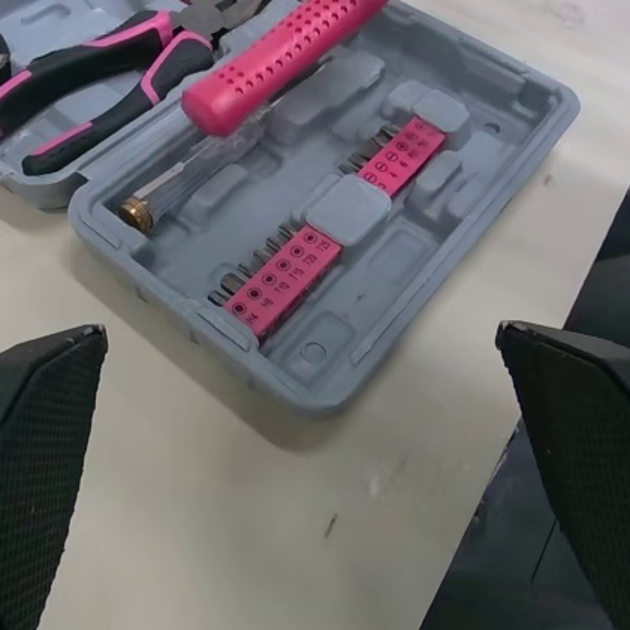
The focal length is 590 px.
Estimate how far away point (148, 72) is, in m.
0.247
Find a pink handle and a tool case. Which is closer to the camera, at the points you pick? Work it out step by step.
Pink handle: pixel (219, 104), depth ≈ 19.5 cm
Tool case: pixel (407, 68), depth ≈ 26.6 cm
Compare the depths: 19.5 < 26.6
Answer: pink handle
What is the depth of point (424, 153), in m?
0.231
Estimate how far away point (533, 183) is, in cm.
24.2
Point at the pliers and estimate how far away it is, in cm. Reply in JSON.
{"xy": [168, 44], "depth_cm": 26.5}
